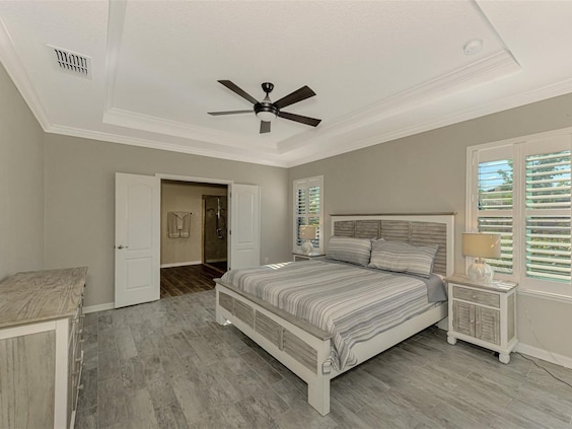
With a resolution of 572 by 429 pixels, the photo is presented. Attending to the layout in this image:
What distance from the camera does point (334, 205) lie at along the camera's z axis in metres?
5.07

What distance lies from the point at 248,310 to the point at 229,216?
9.39ft

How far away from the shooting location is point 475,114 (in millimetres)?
3058

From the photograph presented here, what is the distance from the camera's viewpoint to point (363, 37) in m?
2.12

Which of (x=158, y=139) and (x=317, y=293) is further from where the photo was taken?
(x=158, y=139)

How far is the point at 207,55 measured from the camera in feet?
7.94

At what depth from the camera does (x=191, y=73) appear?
273 centimetres

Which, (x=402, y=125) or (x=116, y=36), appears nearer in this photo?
(x=116, y=36)

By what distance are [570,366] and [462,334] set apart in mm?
878

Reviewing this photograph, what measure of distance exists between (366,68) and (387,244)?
2.23 meters

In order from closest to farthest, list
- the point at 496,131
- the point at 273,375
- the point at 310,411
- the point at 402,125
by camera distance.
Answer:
the point at 310,411, the point at 273,375, the point at 496,131, the point at 402,125

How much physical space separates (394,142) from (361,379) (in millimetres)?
3244

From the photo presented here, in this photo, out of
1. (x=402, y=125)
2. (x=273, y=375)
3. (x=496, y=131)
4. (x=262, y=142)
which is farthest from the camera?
(x=262, y=142)

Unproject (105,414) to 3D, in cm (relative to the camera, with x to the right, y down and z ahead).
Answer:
(-131, 146, 195)

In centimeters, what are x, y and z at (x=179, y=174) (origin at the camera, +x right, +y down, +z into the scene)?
(-193, -72, 482)

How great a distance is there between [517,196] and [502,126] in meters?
0.81

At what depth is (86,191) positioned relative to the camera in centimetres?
408

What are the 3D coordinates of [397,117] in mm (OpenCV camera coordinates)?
(1450, -1266, 3356)

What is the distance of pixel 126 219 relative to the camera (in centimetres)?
427

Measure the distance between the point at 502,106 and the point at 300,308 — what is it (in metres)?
3.11

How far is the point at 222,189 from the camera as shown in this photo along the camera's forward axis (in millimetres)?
8072

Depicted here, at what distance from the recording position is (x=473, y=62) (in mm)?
2404

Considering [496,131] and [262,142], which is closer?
[496,131]
